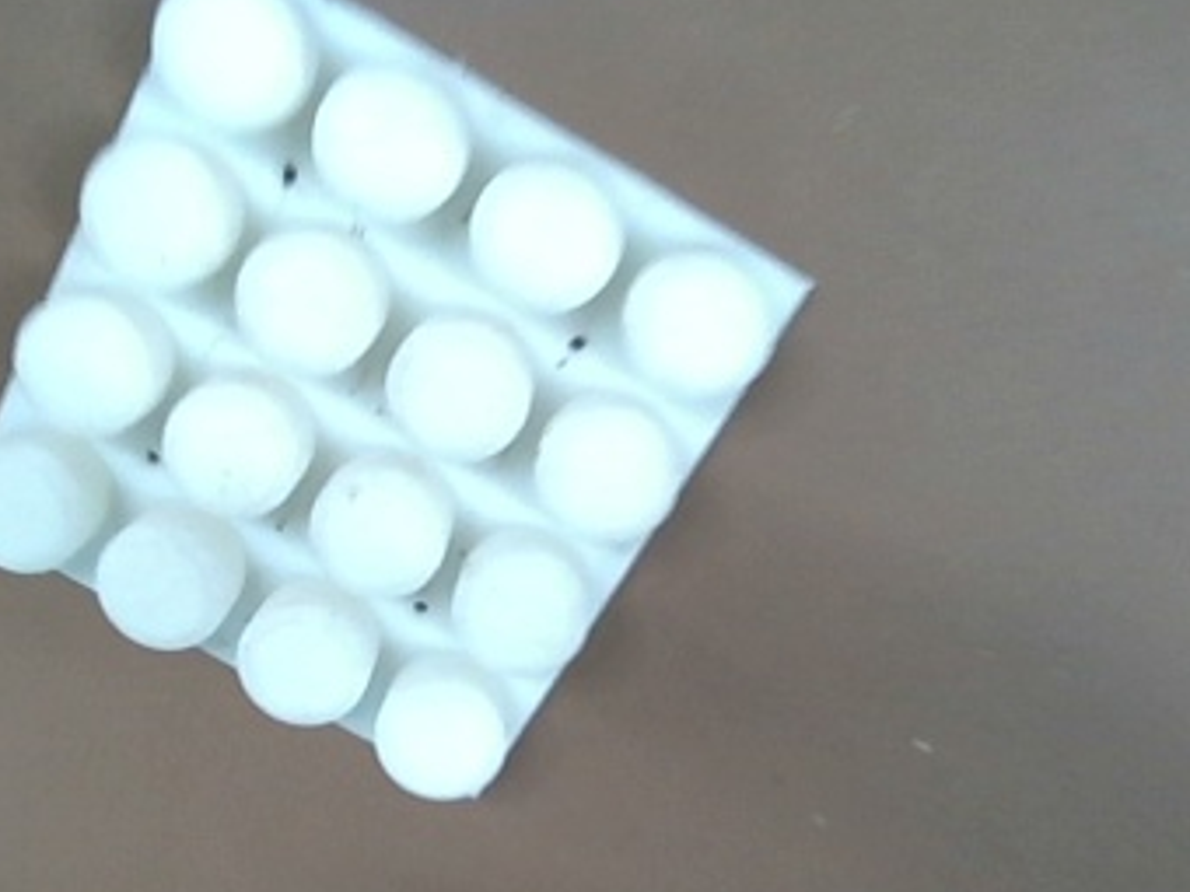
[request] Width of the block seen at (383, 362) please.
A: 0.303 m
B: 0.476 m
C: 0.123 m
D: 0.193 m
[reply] C
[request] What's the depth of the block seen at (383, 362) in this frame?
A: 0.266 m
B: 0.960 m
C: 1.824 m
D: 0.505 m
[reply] A
